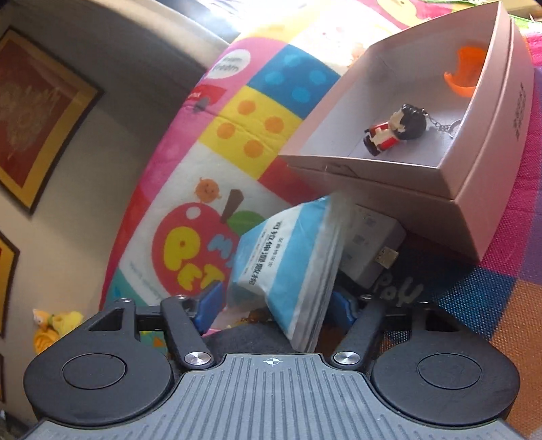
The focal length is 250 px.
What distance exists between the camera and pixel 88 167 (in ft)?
2.96

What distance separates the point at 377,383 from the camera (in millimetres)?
49

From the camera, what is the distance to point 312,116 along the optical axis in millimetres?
247

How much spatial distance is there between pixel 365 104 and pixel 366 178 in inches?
6.85

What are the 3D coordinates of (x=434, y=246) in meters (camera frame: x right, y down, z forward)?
(0.096, 0.014, 0.127)

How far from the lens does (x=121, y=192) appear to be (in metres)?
0.97

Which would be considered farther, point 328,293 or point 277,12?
point 277,12

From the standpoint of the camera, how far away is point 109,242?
974 millimetres

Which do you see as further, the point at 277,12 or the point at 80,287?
the point at 80,287

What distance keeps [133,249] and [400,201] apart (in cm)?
30.1

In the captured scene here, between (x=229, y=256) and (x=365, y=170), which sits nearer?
(x=365, y=170)

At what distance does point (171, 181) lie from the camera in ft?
0.96

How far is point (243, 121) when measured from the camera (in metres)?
0.29

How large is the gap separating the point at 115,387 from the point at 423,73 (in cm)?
34.8

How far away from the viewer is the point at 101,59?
28.77 inches

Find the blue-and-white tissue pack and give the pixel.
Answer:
(288, 257)

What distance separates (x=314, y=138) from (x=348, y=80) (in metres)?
0.09

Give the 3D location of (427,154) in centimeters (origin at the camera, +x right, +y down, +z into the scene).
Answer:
(12.4, -5.5, 16.9)

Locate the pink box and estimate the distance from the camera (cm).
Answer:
(488, 190), 8.2 cm
